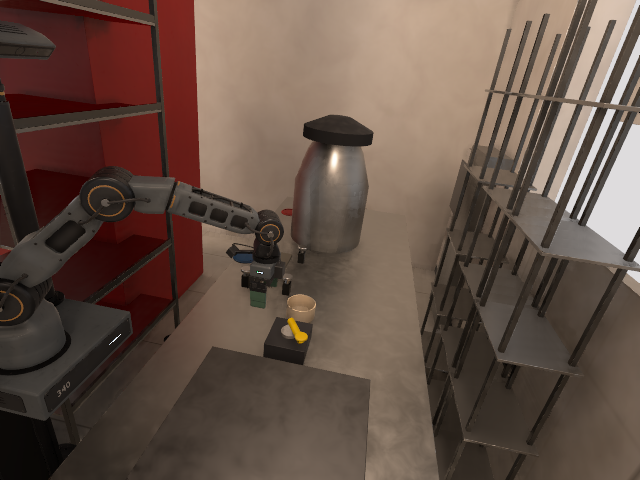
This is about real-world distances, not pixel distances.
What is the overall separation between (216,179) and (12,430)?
2.749m

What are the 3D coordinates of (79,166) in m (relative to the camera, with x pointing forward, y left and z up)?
(1.751, 1.170, 0.358)

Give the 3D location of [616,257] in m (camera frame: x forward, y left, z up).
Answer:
(0.916, -0.755, -0.045)

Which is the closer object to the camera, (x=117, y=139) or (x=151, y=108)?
(x=151, y=108)

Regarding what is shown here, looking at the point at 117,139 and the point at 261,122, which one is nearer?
the point at 117,139

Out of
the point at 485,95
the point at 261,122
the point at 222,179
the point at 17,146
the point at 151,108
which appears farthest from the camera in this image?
the point at 222,179

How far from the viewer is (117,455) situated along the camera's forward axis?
76.0cm

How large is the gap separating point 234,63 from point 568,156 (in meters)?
2.585

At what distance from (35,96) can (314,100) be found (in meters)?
1.989

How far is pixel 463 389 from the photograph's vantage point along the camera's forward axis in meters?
1.387

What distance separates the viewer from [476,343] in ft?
5.400

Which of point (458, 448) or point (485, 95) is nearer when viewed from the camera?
point (458, 448)

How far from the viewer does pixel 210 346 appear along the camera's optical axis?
3.527ft

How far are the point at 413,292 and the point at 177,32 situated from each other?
1989 mm

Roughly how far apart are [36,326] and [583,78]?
243.3 centimetres

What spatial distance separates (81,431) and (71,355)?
119.0cm

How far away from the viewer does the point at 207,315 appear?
3.944 ft

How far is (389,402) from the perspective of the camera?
3.151 ft

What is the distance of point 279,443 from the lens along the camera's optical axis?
2.492ft

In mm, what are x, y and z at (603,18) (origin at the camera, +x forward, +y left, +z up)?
(1714, -1351, 1055)

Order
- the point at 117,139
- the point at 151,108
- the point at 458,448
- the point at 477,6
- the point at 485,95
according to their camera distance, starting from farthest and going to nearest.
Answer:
the point at 485,95
the point at 477,6
the point at 117,139
the point at 151,108
the point at 458,448

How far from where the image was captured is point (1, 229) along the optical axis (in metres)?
1.207

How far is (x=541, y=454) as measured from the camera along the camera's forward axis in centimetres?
129.3
